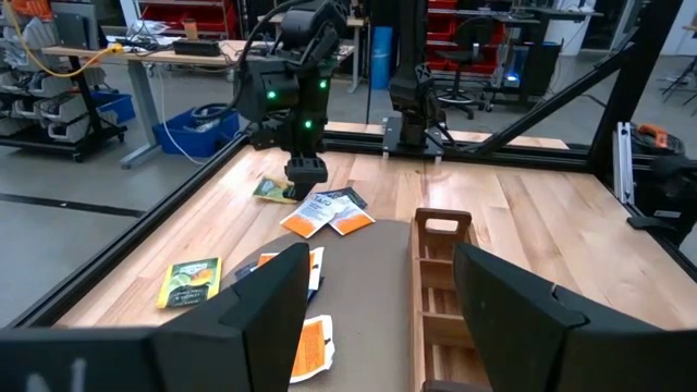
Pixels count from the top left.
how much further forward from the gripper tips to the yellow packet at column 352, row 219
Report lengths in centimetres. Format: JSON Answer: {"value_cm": 39.0}
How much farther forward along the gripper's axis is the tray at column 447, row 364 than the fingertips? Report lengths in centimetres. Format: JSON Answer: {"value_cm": 16.5}
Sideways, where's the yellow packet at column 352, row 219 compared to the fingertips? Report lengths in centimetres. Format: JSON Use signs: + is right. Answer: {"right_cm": -1.0}
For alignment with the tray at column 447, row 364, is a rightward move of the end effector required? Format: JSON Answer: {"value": true}
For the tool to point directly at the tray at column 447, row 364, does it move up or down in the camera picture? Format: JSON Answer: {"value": "down"}
